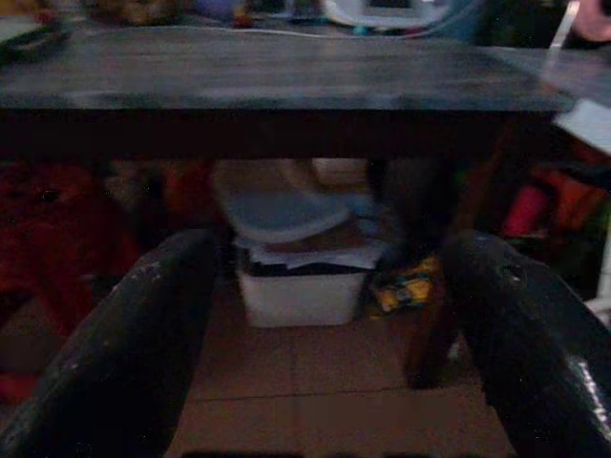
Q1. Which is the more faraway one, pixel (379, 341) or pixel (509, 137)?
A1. Pixel (379, 341).

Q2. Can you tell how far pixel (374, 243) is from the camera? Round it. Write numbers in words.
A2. Thirty-six inches.

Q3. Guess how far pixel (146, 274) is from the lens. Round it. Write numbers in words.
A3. Three inches.

